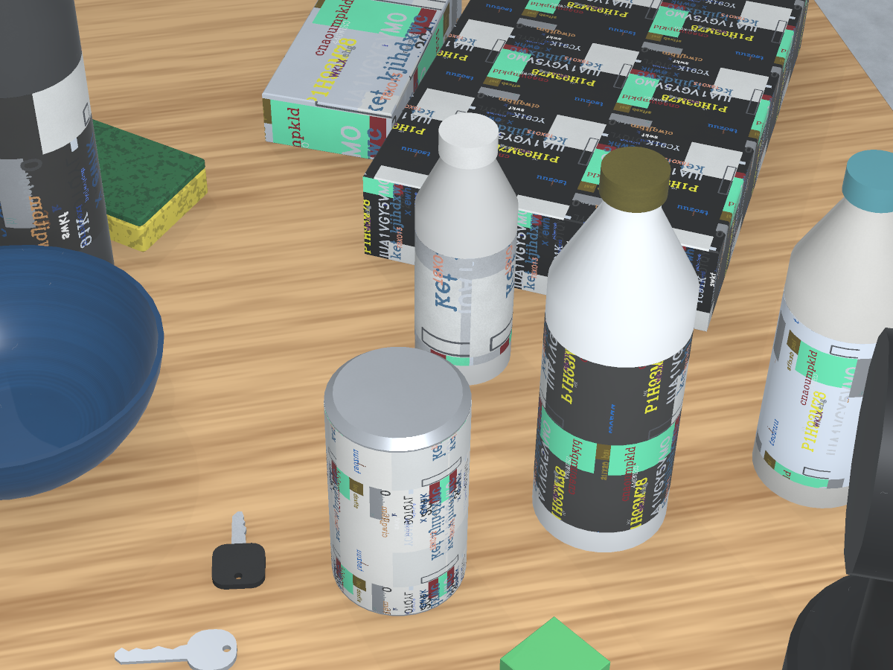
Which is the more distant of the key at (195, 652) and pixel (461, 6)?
pixel (461, 6)
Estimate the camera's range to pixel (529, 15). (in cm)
111.5 cm
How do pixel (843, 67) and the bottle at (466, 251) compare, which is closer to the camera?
the bottle at (466, 251)
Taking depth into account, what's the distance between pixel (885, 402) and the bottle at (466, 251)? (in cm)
29.1 cm
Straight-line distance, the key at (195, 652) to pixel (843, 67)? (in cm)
63.1 cm
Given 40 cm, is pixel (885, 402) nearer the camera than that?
no
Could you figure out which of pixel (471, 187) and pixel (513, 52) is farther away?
pixel (513, 52)
